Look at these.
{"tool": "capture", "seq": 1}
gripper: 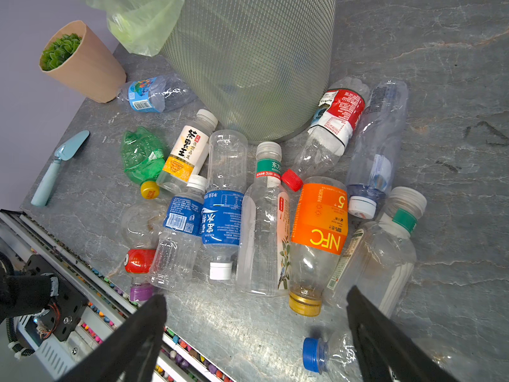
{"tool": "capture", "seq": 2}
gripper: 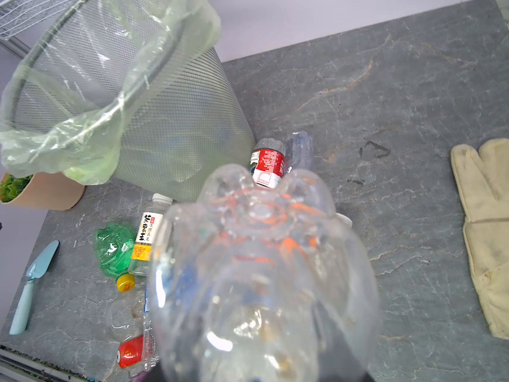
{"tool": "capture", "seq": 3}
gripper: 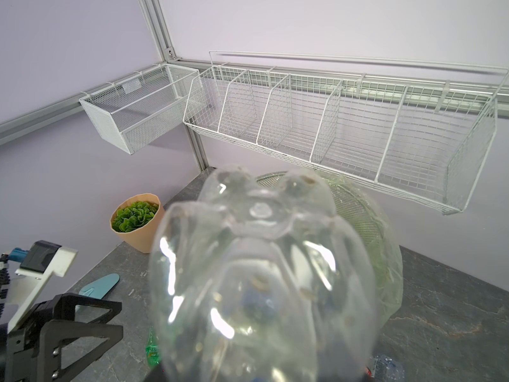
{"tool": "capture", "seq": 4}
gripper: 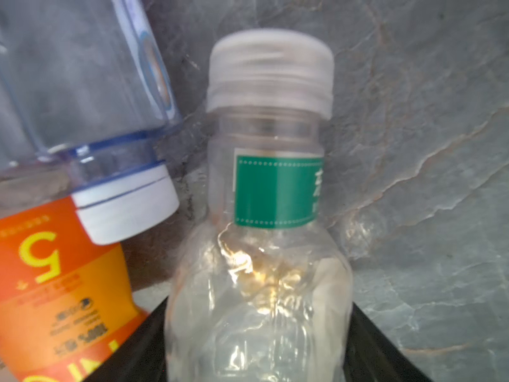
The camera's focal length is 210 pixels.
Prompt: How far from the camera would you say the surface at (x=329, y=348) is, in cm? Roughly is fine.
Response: 7

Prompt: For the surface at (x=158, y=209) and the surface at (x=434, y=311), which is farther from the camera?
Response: surface at (x=434, y=311)

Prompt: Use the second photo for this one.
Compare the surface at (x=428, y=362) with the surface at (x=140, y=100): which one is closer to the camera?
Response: surface at (x=140, y=100)

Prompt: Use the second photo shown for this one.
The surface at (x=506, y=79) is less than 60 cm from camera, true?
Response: Yes.

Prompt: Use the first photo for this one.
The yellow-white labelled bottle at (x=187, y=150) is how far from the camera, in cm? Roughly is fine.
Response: 37

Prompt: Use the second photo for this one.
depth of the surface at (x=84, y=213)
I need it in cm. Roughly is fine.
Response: 58

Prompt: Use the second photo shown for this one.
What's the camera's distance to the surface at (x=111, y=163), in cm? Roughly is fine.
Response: 24

